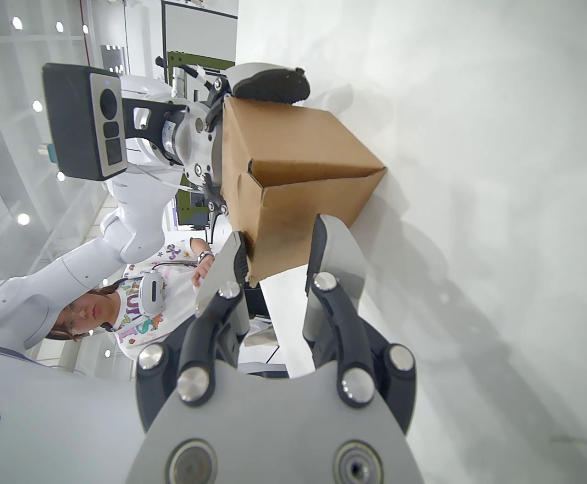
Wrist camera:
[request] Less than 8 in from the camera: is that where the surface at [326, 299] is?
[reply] yes
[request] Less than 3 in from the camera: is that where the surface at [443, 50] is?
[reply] no
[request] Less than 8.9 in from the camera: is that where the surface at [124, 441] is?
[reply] no
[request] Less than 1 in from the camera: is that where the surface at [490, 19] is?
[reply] no
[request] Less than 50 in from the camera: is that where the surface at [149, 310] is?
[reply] yes
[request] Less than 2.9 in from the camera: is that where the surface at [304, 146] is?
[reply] no
